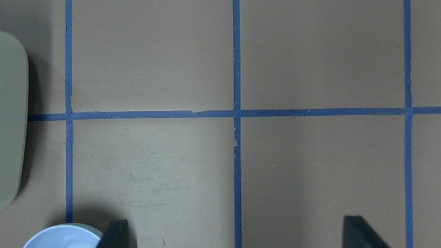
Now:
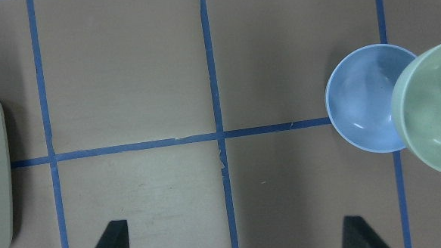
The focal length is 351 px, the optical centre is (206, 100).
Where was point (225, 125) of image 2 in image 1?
[242, 104]
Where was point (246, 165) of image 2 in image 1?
[259, 145]
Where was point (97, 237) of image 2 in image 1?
[102, 199]
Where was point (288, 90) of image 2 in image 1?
[309, 77]
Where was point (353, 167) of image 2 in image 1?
[364, 161]
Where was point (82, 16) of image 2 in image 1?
out of view
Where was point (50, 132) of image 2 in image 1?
[70, 90]
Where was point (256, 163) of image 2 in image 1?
[268, 145]
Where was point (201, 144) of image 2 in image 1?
[217, 120]
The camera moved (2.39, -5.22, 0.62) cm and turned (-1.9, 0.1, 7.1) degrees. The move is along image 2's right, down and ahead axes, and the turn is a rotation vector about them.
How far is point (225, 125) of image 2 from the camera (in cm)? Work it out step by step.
In image 1: (242, 104)
Lens distortion: small
With the camera's turn undone = (242, 104) rotated by (1.9, -0.1, -7.1) degrees = (241, 88)
Shift in y = 88 - 125 = -37 px
Pixels from centre = 88 - 100 = -12 px
Depth = (focal length * move down - pixels from centre * move ahead) / shift = (351 * (-5.22) - (-12) * 0.62) / (-37) = (-1832.22 - (-7.44)) / (-37) = -1824.78 / (-37) = 49.3 cm
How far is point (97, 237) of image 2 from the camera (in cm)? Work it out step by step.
In image 1: (102, 199)
Lens distortion: small
With the camera's turn undone = (102, 199) rotated by (1.9, -0.1, -7.1) degrees = (115, 199)
Shift in y = 199 - 237 = -38 px
Pixels from centre = 199 - 100 = 99 px
Depth = (focal length * move down - pixels from centre * move ahead) / shift = (351 * (-5.22) - 99 * 0.62) / (-38) = (-1832.22 - 61.38) / (-38) = -1893.6 / (-38) = 49.8 cm
